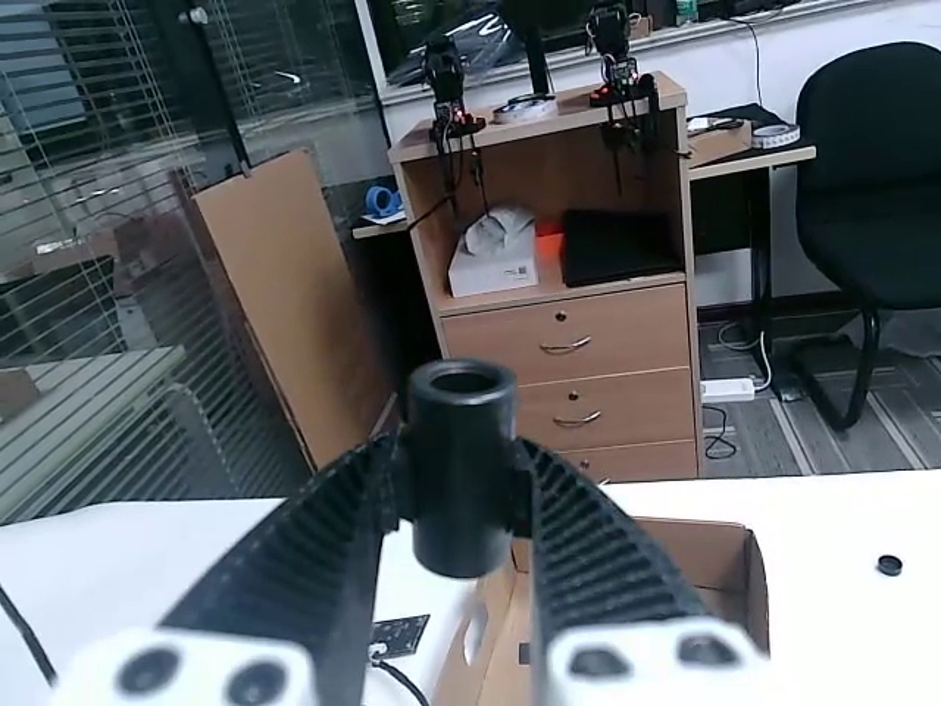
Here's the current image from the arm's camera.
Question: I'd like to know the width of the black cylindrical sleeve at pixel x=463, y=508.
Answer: About 2.0cm.

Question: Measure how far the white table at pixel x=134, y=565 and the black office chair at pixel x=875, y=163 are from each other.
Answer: About 244.8cm.

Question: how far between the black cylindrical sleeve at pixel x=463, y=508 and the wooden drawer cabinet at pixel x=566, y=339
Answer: About 147.0cm.

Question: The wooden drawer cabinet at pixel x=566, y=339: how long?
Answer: About 56.3cm.

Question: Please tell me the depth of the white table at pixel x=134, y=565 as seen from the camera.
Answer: About 69.5cm.

